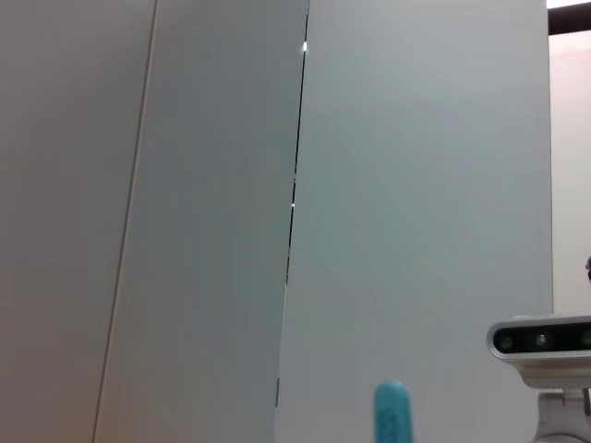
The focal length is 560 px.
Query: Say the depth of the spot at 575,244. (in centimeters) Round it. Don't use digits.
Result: two hundred twenty-four centimetres
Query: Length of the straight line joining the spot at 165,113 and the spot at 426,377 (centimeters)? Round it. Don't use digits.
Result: fifty-one centimetres
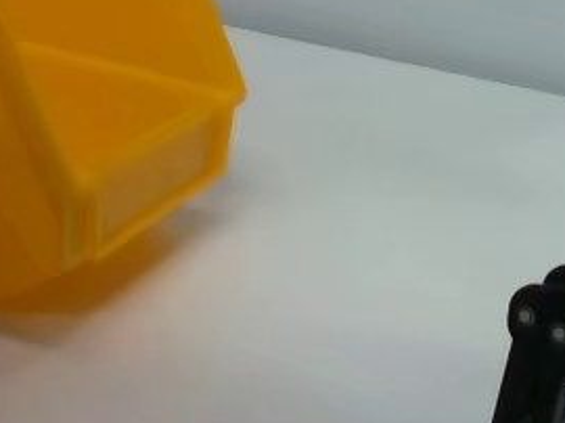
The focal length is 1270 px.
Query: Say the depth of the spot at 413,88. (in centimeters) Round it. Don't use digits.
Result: eighty centimetres
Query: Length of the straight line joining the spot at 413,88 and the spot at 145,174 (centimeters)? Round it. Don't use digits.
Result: thirty-six centimetres
